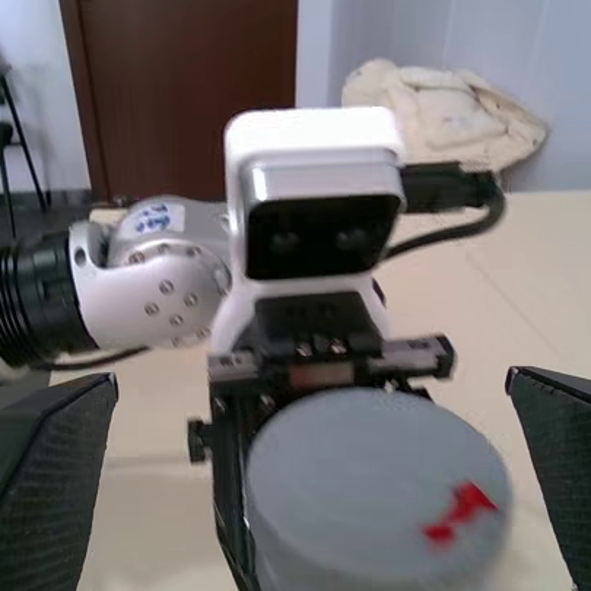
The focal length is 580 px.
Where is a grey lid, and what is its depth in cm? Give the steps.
Pixel: (358, 467)
Opposite edges: (247, 491), (510, 491)
Span in pixels = 510 − 247 = 263 px
Physical span ≈ 4.5 cm
Distance = focal length × physical span ÷ span in pixels = 580 × 4.5 ÷ 263 = 9.9 cm
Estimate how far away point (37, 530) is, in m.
0.070
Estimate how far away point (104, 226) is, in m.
0.252
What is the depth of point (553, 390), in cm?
8.8
